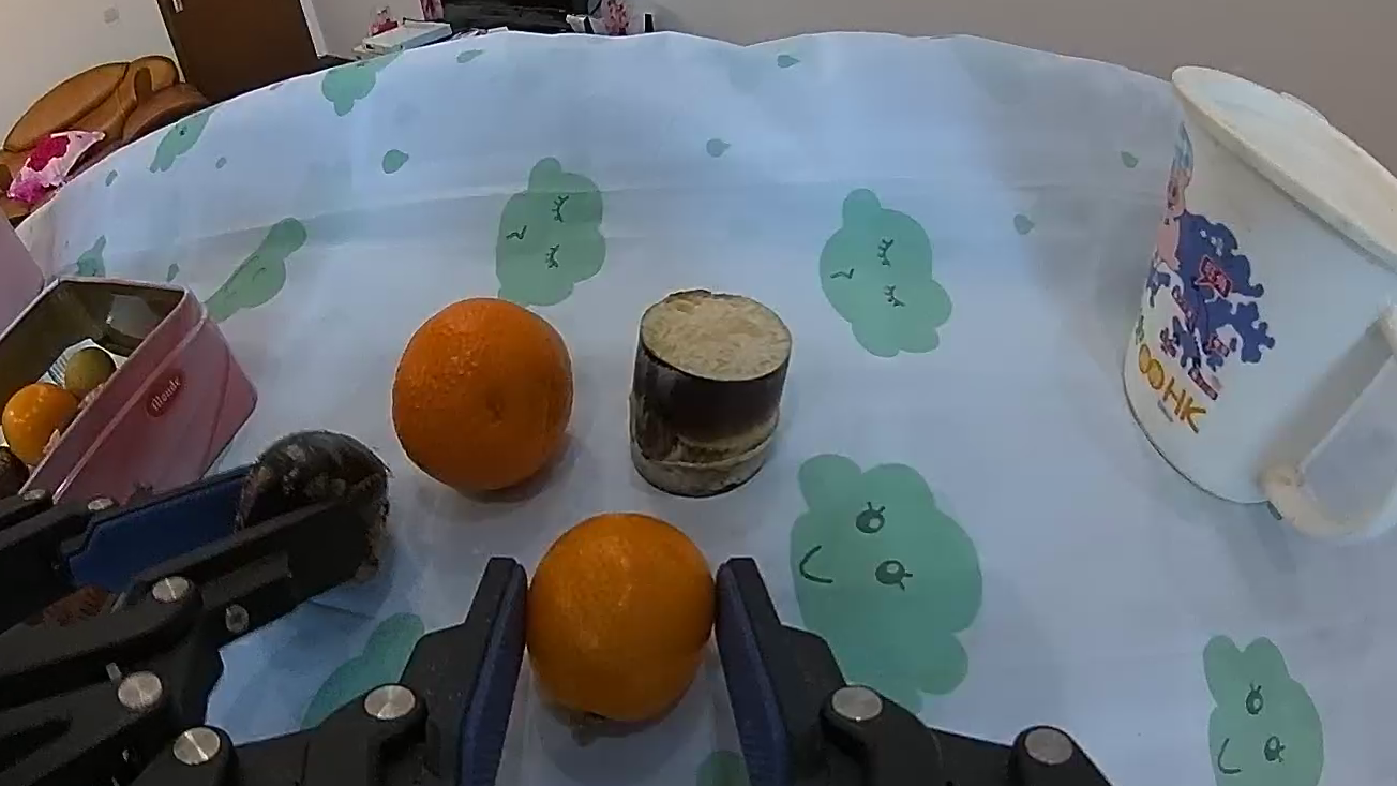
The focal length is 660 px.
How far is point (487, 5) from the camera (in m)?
1.681
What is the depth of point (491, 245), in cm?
24.6
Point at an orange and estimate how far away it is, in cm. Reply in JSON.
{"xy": [486, 372], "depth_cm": 14.1}
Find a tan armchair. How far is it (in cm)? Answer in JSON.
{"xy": [123, 101], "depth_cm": 252.6}
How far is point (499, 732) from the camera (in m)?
0.088
